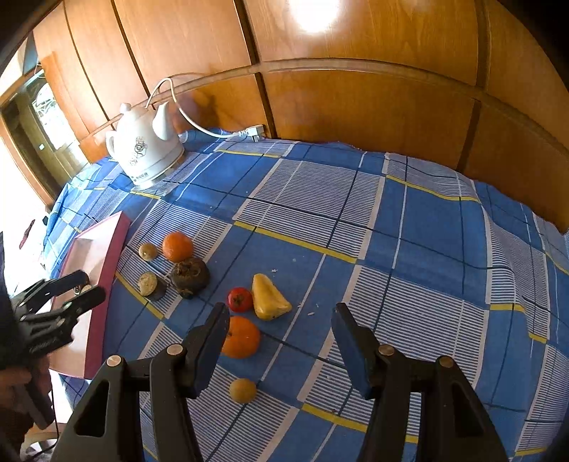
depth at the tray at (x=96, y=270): 293 millimetres.
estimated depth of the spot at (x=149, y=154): 359 millimetres.
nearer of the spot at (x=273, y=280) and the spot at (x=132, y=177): The spot at (x=273, y=280).
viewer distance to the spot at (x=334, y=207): 276 millimetres.
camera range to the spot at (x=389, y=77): 227 millimetres.
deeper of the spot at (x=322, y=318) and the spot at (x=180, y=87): The spot at (x=180, y=87).
